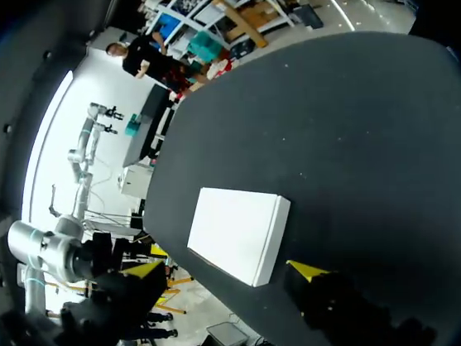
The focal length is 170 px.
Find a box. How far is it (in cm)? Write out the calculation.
Position in the image: (237, 228)
Edges: (226, 272), (247, 191)
Span in pixels = √((247 - 226)² + (272 - 191)²) = 84 px
True span ≈ 14.8 cm
Distance = focal length · true span / span in pixels = 170 · 14.8 / 84 = 30.0 cm
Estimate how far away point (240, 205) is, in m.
0.303
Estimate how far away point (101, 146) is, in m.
2.516
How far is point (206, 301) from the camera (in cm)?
142.2
